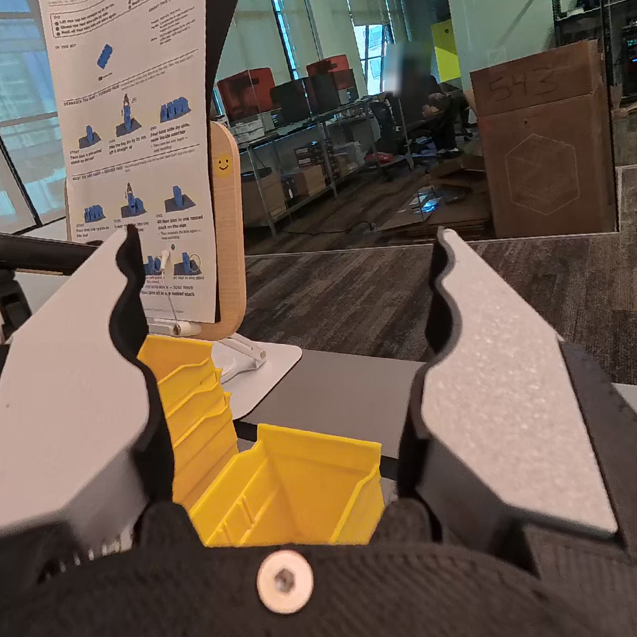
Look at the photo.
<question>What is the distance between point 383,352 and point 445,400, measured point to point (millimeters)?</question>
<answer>1937 millimeters.</answer>
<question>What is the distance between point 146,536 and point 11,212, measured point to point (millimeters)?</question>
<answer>3597 millimeters.</answer>
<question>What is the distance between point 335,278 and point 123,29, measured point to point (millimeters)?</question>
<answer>2383 millimeters.</answer>
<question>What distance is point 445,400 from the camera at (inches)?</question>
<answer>3.1 inches.</answer>
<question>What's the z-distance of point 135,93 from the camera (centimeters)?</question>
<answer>51.2 centimeters.</answer>
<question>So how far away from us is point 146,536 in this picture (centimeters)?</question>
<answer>6.1 centimeters.</answer>
